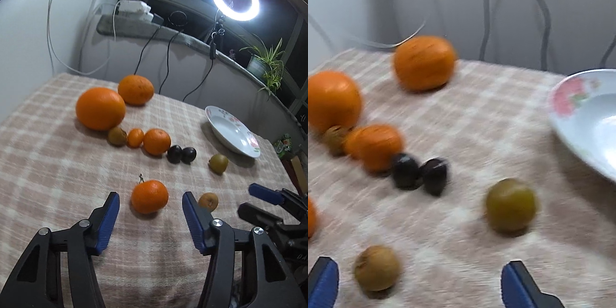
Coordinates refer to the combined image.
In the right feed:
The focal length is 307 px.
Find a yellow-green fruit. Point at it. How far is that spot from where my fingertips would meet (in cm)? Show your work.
Where the fingertips would meet: pixel (419, 270), depth ≈ 12.9 cm
Yellow-green fruit: pixel (510, 203), depth ≈ 17.0 cm
Forward = object depth − fingertip depth = 17.0 − 12.9 = 4.1 cm
Right of the fingertips ≈ 5.3 cm
Down from the fingertips ≈ -2.6 cm
Distance = √(forward² + right² + down²) = √(4.1² + 5.3² + (-2.6)²) = 7.2 cm
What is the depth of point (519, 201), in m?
0.17
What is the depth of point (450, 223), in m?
0.19
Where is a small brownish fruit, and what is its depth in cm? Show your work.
Position in the image: (377, 270)
Edges: (363, 251), (391, 289)
Size in pixels = √((391 − 363)² + (289 − 251)²) = 47 px
Actual size ≈ 2.6 cm
Distance = focal length × actual size ÷ size in pixels = 307 × 2.6 ÷ 47 = 17.0 cm
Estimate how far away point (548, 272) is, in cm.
15.5
